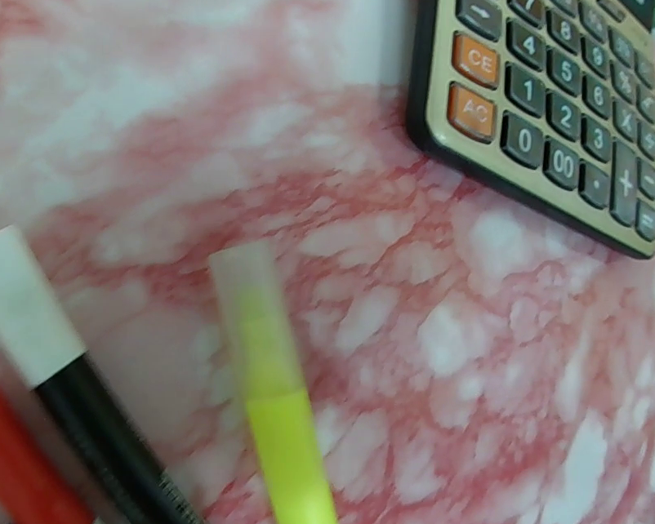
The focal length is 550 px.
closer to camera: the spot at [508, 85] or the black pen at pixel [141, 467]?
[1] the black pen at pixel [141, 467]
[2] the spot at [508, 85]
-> 1
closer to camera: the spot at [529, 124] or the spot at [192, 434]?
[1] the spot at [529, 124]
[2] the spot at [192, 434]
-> 2
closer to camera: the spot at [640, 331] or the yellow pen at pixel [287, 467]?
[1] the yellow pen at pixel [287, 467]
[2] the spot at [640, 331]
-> 1
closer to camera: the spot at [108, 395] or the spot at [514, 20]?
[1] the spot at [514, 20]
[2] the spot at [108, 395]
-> 2
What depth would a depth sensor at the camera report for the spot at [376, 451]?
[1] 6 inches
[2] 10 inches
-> 1
